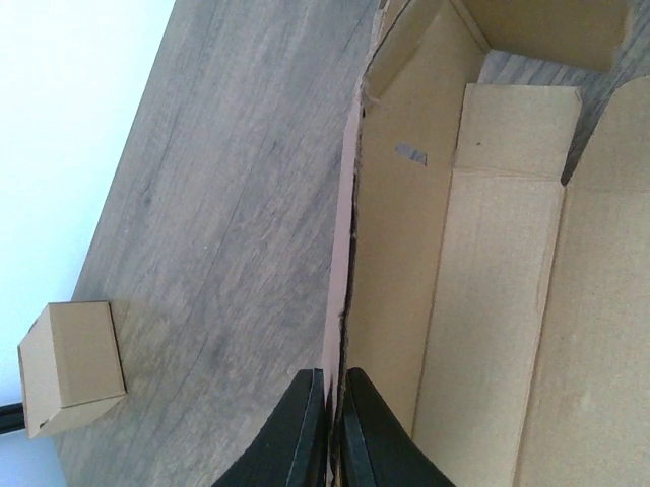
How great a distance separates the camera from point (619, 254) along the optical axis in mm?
164

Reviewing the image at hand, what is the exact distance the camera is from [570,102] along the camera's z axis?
17.6 centimetres

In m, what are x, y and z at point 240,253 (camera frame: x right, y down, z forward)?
(-0.072, 0.005, 0.323)

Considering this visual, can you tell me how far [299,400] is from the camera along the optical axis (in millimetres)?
73

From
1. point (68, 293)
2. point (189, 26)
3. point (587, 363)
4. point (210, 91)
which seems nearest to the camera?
point (587, 363)

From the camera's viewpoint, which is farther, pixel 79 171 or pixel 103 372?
pixel 79 171

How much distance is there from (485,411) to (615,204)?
0.355 ft

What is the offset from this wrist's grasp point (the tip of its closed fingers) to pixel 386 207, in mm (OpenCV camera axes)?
(21, -49, 54)

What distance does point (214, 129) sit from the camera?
357 millimetres

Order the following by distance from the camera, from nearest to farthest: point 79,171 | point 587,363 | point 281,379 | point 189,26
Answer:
1. point 587,363
2. point 281,379
3. point 189,26
4. point 79,171

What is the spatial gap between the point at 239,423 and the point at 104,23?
16.66 inches

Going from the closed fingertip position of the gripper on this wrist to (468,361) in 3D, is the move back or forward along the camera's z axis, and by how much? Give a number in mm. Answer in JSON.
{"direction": "forward", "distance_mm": 97}

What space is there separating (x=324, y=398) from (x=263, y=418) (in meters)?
0.240

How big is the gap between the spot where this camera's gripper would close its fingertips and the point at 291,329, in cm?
19.2

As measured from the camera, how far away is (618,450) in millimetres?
160

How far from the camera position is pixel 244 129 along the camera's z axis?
1.088 ft

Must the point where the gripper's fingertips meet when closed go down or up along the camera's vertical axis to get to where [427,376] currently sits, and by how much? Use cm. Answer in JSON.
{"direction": "down", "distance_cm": 3.1}

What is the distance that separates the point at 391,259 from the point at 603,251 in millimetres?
92

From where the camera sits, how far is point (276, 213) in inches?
11.83

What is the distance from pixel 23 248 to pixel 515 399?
1.811 feet

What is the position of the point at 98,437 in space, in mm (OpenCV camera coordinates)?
(-267, 221, 455)

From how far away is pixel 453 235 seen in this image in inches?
7.81

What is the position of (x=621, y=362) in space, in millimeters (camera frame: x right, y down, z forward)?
(120, 47, 161)

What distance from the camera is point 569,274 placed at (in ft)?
0.568

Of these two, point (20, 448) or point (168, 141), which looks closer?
point (168, 141)

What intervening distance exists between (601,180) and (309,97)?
195mm

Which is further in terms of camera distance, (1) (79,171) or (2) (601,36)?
(1) (79,171)
